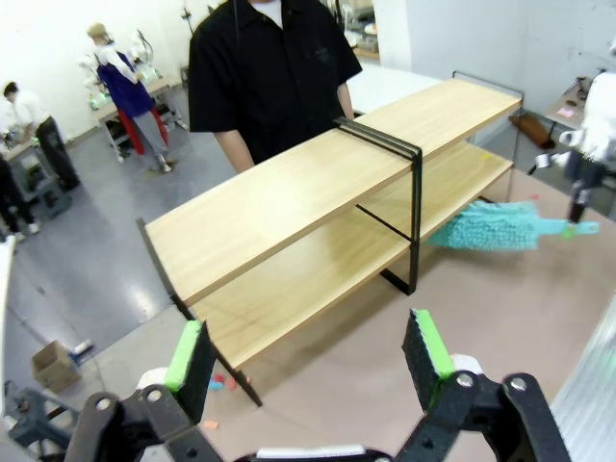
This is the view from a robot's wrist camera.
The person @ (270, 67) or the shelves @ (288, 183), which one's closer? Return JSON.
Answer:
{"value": "shelves"}
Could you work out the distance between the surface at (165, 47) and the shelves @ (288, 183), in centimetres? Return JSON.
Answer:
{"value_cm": 465.2}
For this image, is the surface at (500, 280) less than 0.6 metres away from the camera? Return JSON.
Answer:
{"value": false}
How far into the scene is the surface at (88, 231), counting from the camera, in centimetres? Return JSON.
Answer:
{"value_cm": 260.7}
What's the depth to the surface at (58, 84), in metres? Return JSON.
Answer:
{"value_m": 3.419}
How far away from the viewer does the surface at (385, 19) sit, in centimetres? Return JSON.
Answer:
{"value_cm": 179.9}
